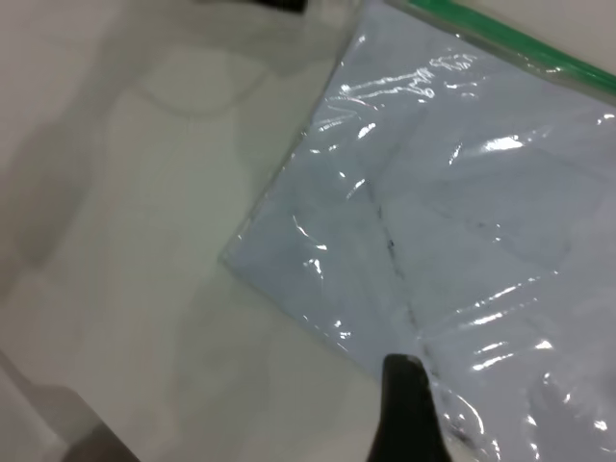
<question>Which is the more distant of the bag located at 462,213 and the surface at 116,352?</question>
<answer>the surface at 116,352</answer>
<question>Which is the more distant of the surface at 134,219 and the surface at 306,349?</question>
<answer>the surface at 134,219</answer>
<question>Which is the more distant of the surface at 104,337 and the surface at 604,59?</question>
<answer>the surface at 104,337</answer>
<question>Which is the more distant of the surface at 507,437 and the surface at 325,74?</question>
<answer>the surface at 325,74</answer>
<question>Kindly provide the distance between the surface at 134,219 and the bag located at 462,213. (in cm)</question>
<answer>26.1 centimeters</answer>
